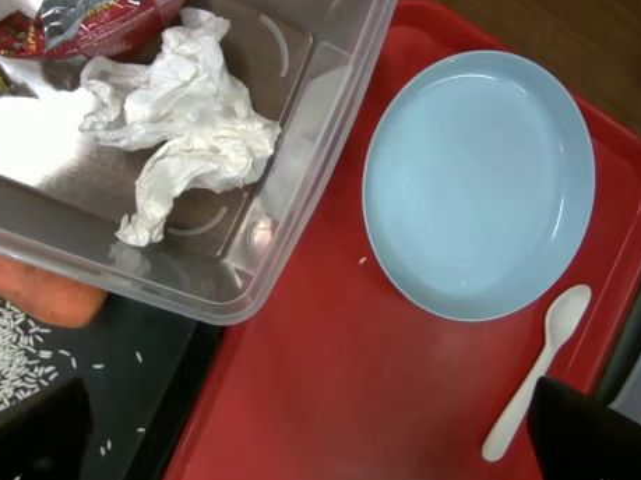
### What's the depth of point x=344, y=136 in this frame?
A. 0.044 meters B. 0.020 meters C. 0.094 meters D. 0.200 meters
D.

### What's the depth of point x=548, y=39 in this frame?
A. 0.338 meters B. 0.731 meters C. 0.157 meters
A.

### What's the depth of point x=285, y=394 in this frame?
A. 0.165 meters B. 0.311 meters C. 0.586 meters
B.

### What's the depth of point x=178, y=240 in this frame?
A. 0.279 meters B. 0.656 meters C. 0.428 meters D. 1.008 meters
A.

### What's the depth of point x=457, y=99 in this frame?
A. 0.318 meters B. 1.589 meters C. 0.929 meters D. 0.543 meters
A.

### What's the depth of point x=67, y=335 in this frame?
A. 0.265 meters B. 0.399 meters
A.

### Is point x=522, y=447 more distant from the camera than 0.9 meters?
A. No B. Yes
A.

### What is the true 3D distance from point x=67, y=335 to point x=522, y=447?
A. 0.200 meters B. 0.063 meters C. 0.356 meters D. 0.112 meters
C.

